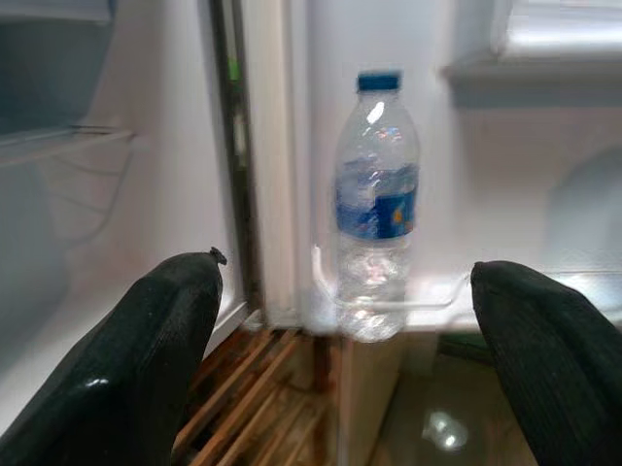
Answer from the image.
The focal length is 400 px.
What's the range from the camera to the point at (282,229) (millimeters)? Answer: Somewhere near 375 mm.
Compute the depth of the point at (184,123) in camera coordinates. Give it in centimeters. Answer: Roughly 37.7 cm from the viewpoint.
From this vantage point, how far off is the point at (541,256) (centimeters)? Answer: The depth is 42.4 cm.
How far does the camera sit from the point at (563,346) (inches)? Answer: The point at (563,346) sits about 2.6 in away.
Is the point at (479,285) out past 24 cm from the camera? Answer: No
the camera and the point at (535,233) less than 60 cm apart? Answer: Yes
